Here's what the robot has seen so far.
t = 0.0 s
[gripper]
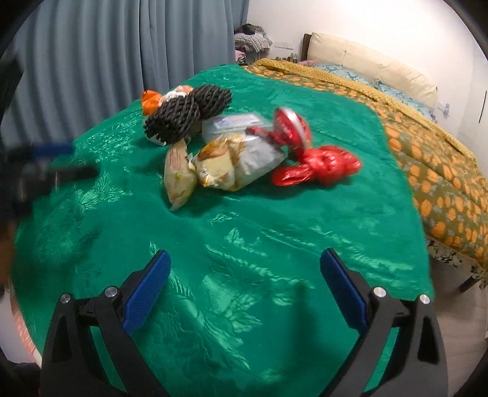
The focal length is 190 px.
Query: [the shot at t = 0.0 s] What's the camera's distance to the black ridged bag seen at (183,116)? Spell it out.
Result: Seven inches.
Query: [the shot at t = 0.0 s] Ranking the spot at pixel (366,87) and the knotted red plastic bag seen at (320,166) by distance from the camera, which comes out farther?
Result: The spot at pixel (366,87).
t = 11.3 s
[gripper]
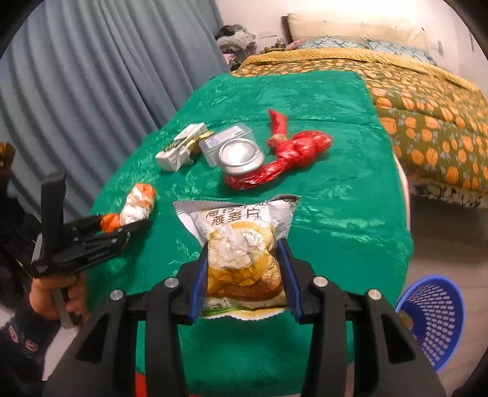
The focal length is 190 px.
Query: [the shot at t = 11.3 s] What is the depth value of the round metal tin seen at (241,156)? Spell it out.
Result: Nine inches.
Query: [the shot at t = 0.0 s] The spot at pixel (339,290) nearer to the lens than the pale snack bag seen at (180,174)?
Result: Yes.
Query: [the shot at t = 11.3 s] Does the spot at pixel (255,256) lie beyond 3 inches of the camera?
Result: Yes.
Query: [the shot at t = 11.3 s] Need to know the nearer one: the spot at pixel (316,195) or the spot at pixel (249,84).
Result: The spot at pixel (316,195).
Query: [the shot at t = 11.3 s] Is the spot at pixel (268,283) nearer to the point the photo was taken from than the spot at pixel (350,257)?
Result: Yes.
